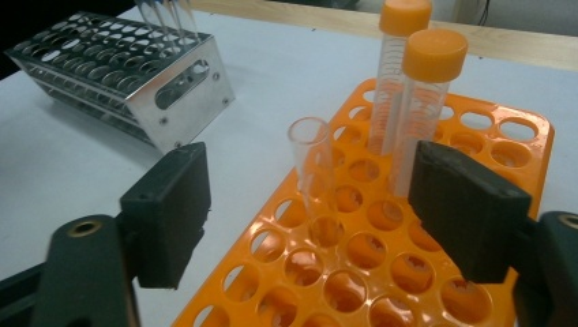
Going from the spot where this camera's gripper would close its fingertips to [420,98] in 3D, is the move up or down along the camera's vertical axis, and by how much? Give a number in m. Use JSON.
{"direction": "up", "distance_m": 0.032}

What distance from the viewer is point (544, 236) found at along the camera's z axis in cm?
6.3

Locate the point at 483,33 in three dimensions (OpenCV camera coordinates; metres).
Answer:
(0.239, -0.159, 0.360)

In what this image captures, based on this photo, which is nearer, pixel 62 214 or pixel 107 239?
pixel 107 239

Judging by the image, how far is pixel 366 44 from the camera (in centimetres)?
35.2

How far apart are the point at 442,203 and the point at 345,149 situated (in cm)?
10.4

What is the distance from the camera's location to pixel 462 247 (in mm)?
78

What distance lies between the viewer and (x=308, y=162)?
111 millimetres

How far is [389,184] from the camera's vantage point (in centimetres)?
16.2

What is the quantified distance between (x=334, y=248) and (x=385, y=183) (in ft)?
0.158

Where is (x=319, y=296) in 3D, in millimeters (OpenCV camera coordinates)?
(14, 60, 134)

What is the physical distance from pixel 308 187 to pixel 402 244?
2.31 inches

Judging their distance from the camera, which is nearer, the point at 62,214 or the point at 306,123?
the point at 306,123

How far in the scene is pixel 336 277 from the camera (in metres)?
0.140

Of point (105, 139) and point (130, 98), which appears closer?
point (130, 98)

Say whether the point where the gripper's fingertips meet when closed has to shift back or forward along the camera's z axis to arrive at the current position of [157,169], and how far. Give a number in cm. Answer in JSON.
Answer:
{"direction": "back", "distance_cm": 3.0}

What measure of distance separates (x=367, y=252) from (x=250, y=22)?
1.322ft

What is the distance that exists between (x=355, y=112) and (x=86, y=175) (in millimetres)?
260

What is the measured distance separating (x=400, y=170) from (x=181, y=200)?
0.356ft

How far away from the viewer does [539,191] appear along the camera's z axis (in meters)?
0.149

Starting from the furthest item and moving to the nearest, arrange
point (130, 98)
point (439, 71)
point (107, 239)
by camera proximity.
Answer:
1. point (130, 98)
2. point (439, 71)
3. point (107, 239)

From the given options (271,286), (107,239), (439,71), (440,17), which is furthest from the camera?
(440,17)

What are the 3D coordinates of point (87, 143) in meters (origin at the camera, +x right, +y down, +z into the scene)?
(-0.216, -0.021, 0.318)

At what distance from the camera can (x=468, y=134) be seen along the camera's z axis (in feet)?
0.588

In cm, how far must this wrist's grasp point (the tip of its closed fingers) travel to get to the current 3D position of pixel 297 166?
0.9

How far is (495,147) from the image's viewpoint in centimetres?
17.0

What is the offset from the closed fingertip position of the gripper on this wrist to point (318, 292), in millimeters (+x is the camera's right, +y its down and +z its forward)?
(5, 53, 23)
